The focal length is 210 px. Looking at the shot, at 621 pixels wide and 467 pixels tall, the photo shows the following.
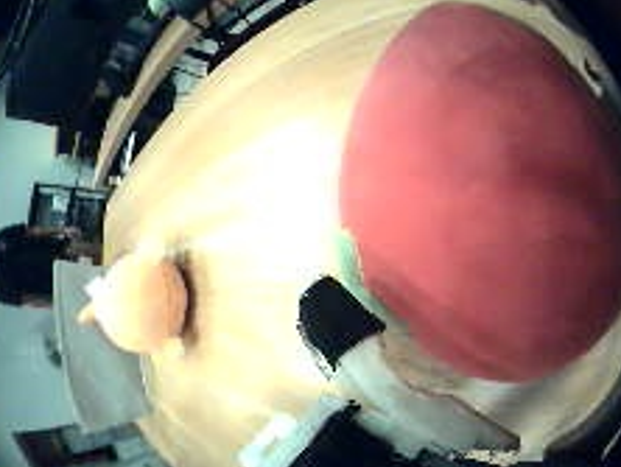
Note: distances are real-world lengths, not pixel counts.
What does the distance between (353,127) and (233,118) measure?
0.191 meters

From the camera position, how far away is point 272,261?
0.524ft

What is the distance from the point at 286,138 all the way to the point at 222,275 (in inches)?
5.39

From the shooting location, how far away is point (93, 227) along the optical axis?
166.4 cm

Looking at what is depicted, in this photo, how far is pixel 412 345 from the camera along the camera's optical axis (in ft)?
0.347

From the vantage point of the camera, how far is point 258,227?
17.0cm

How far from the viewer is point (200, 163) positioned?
23.0 centimetres

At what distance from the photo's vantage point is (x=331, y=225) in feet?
0.460

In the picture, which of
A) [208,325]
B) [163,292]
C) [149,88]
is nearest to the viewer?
[163,292]

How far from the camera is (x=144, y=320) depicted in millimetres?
148

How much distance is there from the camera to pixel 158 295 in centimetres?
16.0

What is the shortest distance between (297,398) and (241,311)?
87 mm

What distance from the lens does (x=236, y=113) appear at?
206 mm

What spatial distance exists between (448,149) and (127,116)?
0.568 m

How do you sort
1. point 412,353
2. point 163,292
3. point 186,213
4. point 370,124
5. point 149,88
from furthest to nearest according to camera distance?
point 149,88 > point 186,213 > point 163,292 > point 412,353 > point 370,124

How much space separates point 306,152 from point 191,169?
169mm

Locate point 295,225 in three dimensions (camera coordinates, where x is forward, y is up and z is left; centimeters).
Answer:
(15.4, 0.6, 1.1)

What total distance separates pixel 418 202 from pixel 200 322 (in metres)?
0.233

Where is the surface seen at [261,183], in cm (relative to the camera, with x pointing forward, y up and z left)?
(17.5, 4.4, 4.0)

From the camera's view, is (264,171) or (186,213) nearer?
(264,171)

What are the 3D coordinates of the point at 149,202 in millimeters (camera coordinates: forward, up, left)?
(305, 63, 279)

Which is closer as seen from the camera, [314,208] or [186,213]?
[314,208]
